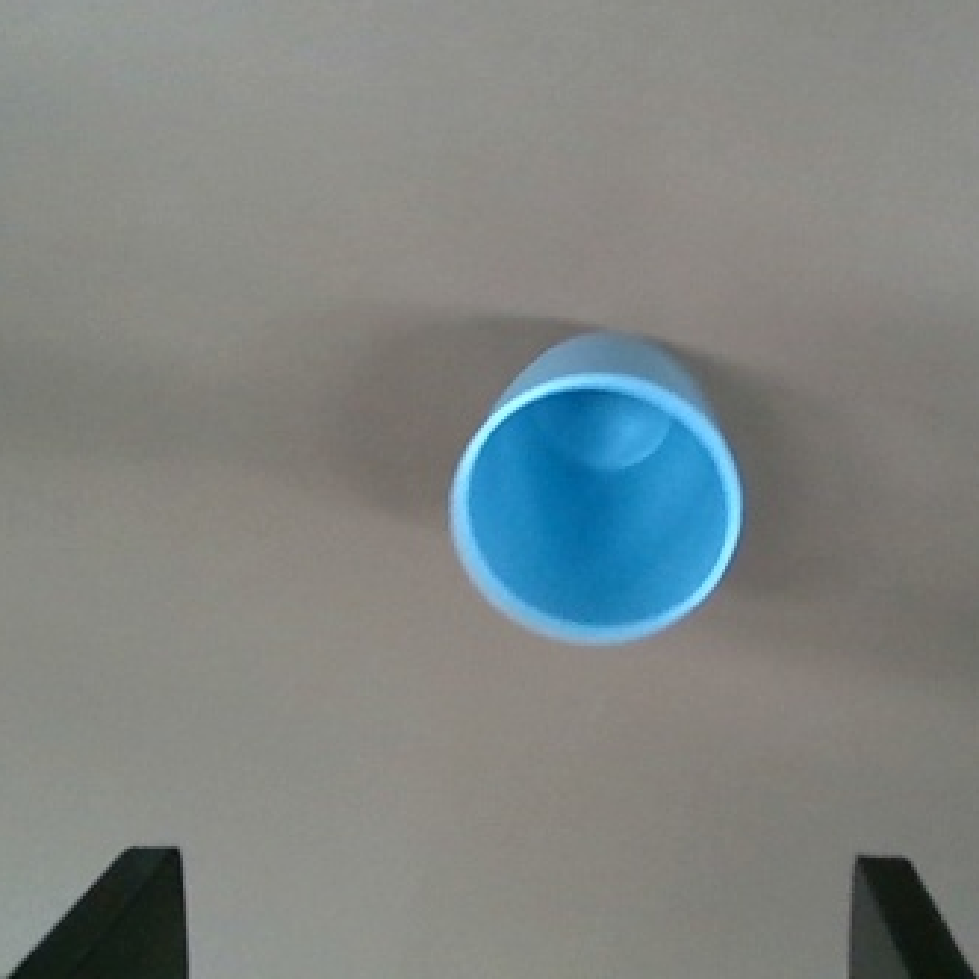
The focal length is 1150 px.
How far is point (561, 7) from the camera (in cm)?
36.7
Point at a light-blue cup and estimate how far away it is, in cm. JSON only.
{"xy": [600, 502], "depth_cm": 40.1}
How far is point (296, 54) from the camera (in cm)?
37.5
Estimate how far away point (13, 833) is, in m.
0.486
